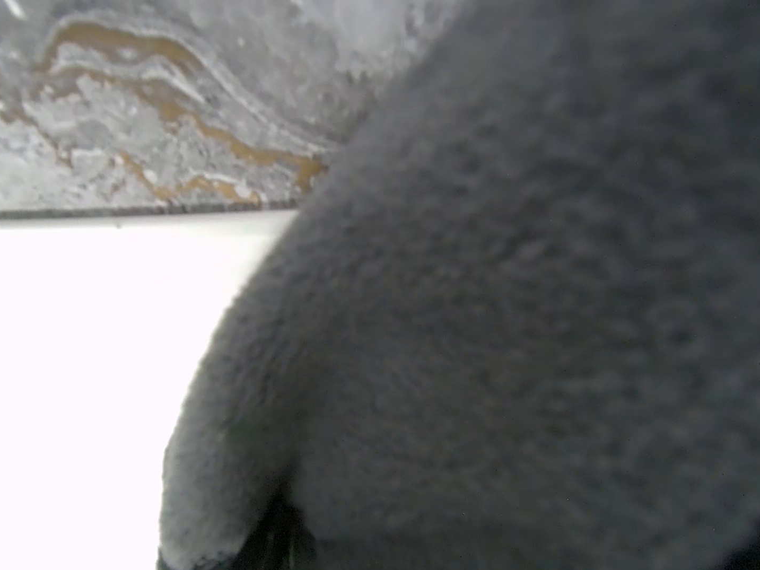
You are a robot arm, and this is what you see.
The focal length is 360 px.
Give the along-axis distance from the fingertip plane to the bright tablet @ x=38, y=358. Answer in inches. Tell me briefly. 0.7 inches forward.
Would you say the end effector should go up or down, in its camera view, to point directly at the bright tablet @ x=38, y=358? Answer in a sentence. The gripper should go up.
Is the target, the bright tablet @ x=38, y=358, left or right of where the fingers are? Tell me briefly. Left, as far as I can tell.
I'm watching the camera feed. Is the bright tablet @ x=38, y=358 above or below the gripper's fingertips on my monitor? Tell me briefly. The bright tablet @ x=38, y=358 appears above the gripper's fingertips in the photo.
